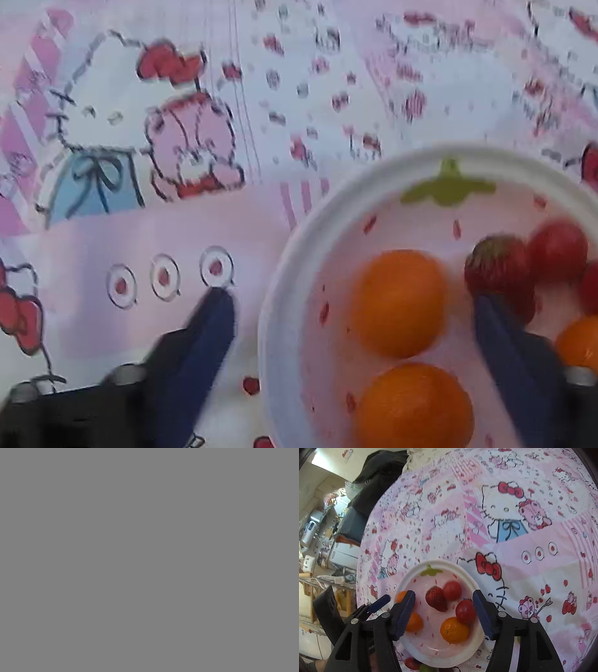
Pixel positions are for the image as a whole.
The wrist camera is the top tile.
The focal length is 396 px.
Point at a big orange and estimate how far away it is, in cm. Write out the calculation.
Pixel: (400, 302)
Opposite edges: (351, 295), (447, 311)
Apparent size = √((447 - 351)² + (311 - 295)²) = 97 px
Real size ≈ 3.9 cm
Depth = focal length × real size / apparent size = 396 × 3.9 / 97 = 15.9 cm
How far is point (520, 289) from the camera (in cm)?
16.0
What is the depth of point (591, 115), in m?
0.222
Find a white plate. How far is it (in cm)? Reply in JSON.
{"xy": [281, 359], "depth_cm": 13.4}
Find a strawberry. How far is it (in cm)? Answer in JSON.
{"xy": [499, 266], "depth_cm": 16.0}
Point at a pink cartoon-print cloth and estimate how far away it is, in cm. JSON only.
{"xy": [223, 38], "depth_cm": 21.6}
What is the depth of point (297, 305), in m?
0.147
